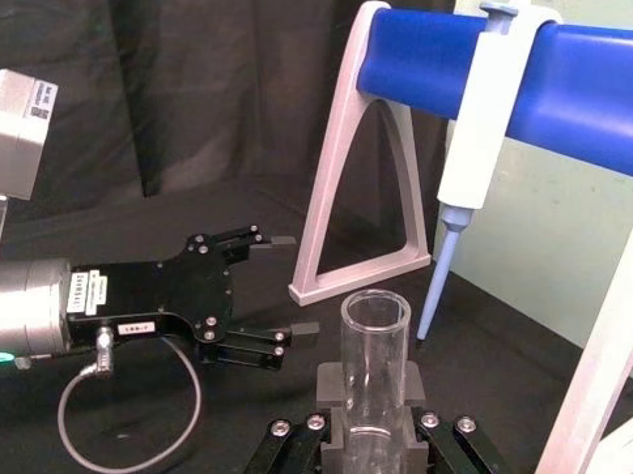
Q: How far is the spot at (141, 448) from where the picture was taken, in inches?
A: 14.0 inches.
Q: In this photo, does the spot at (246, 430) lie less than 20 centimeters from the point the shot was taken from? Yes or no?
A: No.
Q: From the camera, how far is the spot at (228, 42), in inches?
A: 27.7 inches.
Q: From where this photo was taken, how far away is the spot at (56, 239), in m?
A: 0.634 meters.
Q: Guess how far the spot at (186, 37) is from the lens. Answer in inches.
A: 26.6 inches.
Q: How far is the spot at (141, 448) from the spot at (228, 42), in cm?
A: 54.1 centimeters.
